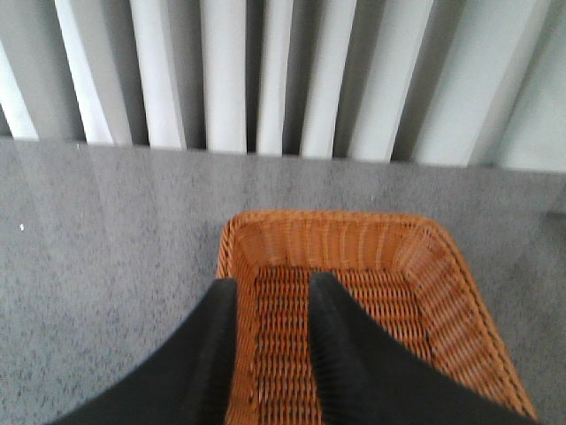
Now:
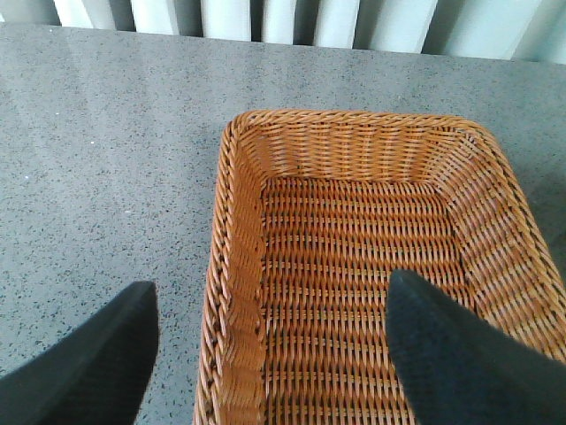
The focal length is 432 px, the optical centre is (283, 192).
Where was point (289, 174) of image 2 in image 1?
[279, 264]
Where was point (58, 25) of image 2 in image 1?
[84, 141]
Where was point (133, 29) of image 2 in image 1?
[147, 145]
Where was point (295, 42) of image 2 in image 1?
[284, 153]
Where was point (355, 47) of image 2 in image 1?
[334, 157]
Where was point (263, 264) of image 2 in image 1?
[256, 342]
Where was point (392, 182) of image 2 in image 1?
[366, 270]
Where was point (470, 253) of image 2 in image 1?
[434, 331]
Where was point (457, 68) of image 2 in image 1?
[421, 173]
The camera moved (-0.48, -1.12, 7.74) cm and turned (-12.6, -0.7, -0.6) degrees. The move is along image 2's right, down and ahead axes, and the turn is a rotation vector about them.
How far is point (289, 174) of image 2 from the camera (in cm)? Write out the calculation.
In image 1: (279, 264)
Lens distortion: small
Corrected for the turn = (279, 264) rotated by (12.6, 0.7, 0.6) degrees = (284, 168)
Parallax in y = 168 − 174 = -6 px, too small to triangulate
Estimated depth ≈ 42.2 cm
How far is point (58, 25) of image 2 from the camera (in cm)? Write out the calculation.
In image 1: (84, 141)
Lens distortion: small
Corrected for the turn = (84, 141) rotated by (12.6, 0.7, 0.6) degrees = (81, 39)
Parallax in x = 81 − 58 = 23 px
Pixels from centre = 81 − 283 = -202 px
Depth = (focal length × move right − pixels from centre × move ahead) ÷ parallax = (432 × (-0.48) − (-202) × 7.74) ÷ 23 = (-207.36 − (-1563.48)) ÷ 23 = 1356.12 ÷ 23 = 59.0 cm
